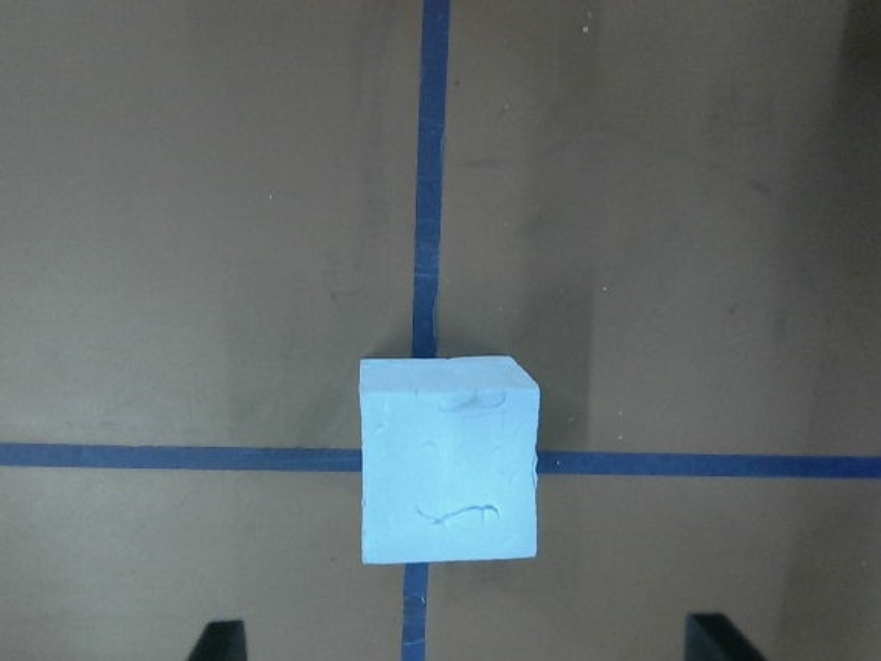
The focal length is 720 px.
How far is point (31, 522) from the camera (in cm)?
30.0
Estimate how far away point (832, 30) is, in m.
0.269
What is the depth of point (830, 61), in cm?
27.1
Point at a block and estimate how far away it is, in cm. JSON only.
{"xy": [452, 425], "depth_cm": 23.7}
